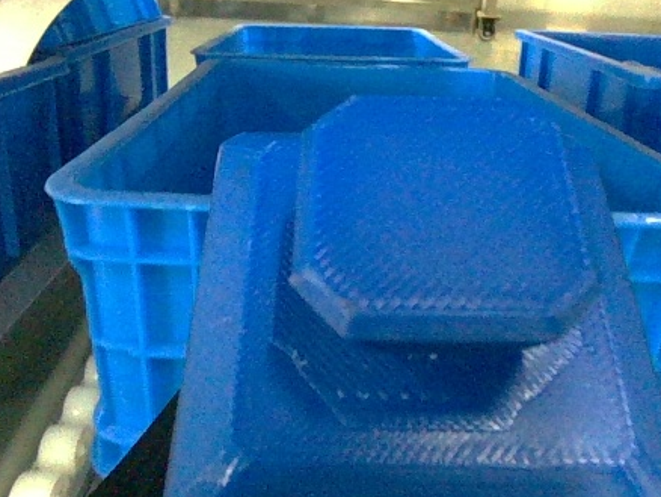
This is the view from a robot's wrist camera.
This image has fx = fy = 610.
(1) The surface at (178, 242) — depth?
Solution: 26 centimeters
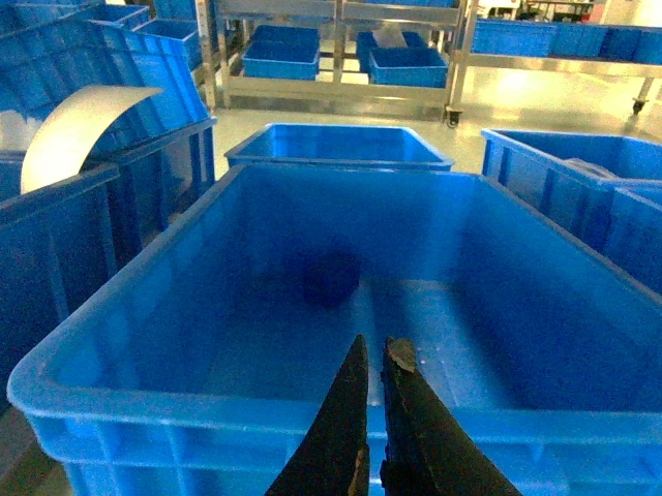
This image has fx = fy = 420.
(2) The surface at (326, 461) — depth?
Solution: 6 centimeters
